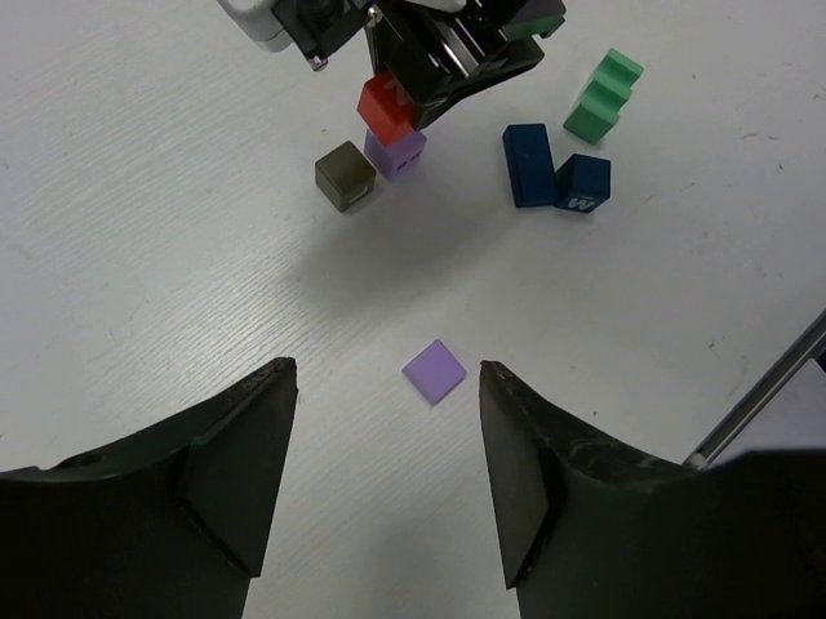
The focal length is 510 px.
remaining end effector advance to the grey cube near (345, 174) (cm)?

19.3 cm along the approach axis.

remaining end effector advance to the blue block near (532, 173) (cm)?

22.6 cm along the approach axis.

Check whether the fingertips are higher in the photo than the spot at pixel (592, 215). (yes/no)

No.

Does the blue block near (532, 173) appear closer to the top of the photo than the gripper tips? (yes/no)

Yes.

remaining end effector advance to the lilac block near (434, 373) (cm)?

9.5 cm along the approach axis.

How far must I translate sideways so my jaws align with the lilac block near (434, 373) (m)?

0.024 m to the right, more or less.

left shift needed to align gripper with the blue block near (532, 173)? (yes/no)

No

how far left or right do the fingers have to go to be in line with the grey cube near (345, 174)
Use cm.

About 3.3 cm to the left, I think.

